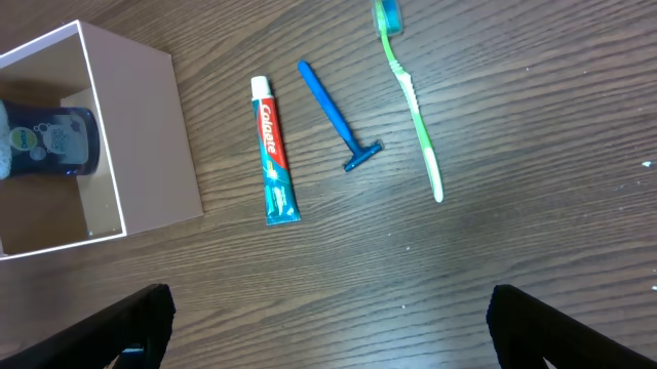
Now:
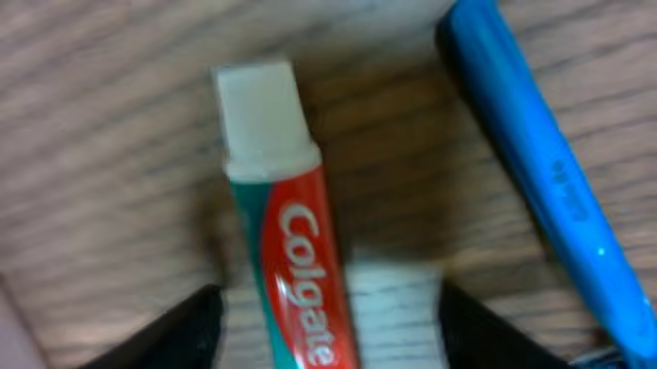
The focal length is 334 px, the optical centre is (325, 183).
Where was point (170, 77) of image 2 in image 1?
[244, 83]
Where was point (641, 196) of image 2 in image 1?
[358, 106]
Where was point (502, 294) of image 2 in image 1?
[328, 140]
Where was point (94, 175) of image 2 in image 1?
[222, 111]
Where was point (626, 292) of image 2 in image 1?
[339, 120]
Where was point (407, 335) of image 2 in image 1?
[303, 157]
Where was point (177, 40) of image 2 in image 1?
[246, 74]
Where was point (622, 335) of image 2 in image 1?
[341, 133]
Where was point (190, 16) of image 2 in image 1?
[250, 69]
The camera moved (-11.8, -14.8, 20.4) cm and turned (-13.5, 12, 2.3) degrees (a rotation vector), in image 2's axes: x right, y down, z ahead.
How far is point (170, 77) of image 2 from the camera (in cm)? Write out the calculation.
In image 1: (244, 83)
Lens distortion: small
With the camera's turn undone = (244, 83) rotated by (13.5, -12, -2.3) degrees = (143, -19)
Parallax in y = -19 - 77 = -96 px
Pixels from centre = -19 - 183 = -202 px
Depth = (focal length * move down - pixels from centre * move ahead) / parallax = (334 * (-14.8) - (-202) * 20.4) / (-96) = (-4943.2 - (-4120.8)) / (-96) = -822.4 / (-96) = 8.6 cm
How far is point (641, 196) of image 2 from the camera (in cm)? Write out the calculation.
In image 1: (358, 106)
Lens distortion: small
With the camera's turn undone = (358, 106) rotated by (13.5, -12, -2.3) degrees = (282, 16)
Parallax in x = 282 - 641 = -359 px
Pixels from centre = 282 - 325 = -43 px
Depth = (focal length * move right - pixels from centre * move ahead) / parallax = (334 * (-11.8) - (-43) * 20.4) / (-359) = (-3941.2 - (-877.2)) / (-359) = -3064 / (-359) = 8.5 cm
